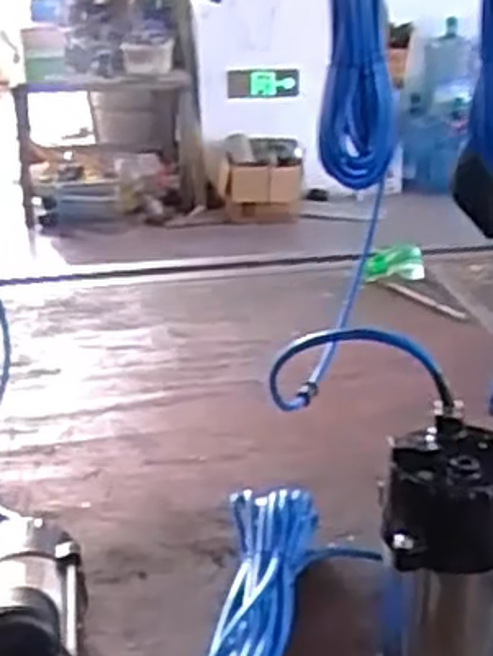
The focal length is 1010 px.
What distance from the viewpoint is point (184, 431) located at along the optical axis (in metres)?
1.142

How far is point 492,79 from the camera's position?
2.938 feet

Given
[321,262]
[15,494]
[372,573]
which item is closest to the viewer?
[372,573]

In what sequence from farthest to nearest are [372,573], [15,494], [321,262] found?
[321,262], [15,494], [372,573]

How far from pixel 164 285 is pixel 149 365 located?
29.9 cm

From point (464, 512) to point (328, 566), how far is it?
0.306 metres

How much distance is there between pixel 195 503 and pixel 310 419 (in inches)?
8.08

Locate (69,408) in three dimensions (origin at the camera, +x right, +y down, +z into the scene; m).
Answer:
(-0.211, 0.096, 1.208)

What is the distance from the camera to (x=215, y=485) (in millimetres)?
1032

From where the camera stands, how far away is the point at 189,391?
124.3 cm

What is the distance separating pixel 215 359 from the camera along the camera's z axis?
130.9cm

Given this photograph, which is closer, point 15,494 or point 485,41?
point 485,41

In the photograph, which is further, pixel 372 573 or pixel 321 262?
pixel 321 262

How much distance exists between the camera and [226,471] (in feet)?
3.512

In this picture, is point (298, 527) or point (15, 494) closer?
point (298, 527)

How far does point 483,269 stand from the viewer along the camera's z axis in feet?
5.274

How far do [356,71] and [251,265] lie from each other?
2.733 ft

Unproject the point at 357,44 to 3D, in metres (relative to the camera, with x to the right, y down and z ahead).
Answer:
(0.090, -0.230, 0.817)

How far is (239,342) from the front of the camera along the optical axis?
135.4 centimetres

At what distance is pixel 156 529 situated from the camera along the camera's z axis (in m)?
0.961

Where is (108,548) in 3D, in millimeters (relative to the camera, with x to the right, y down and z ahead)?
(-126, 203, 931)

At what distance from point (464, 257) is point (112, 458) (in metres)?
0.811

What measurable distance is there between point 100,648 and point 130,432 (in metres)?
0.357
